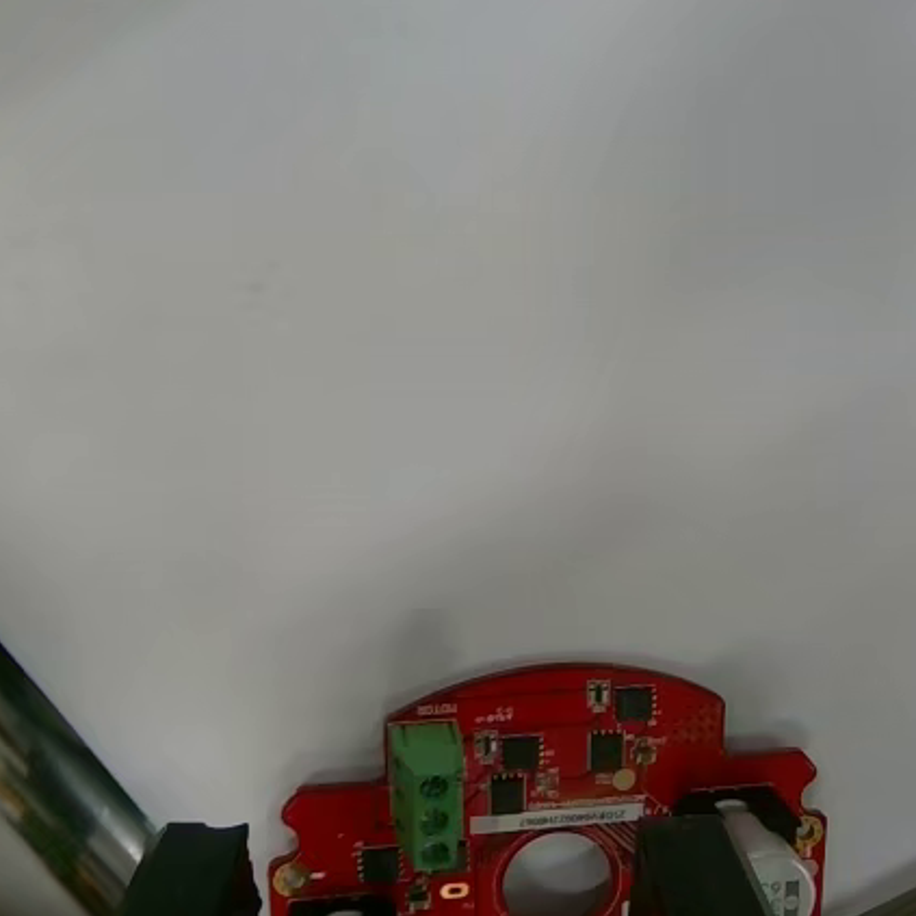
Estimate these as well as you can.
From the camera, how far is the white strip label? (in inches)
5.3

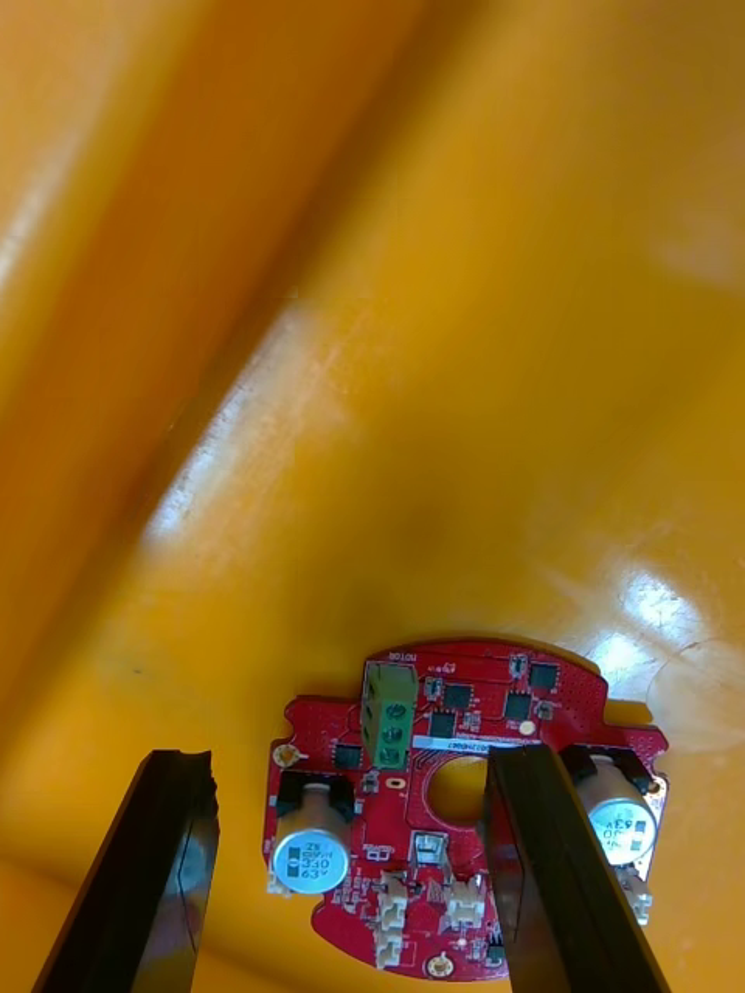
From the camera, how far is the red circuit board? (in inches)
5.5

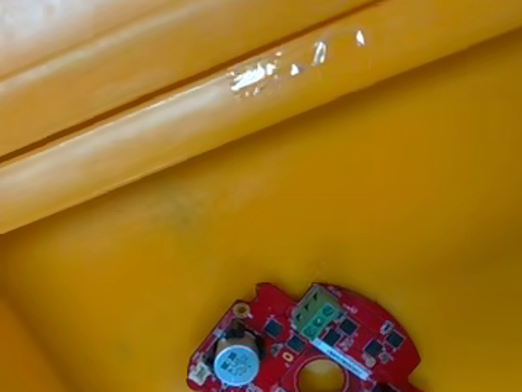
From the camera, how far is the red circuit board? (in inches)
8.7

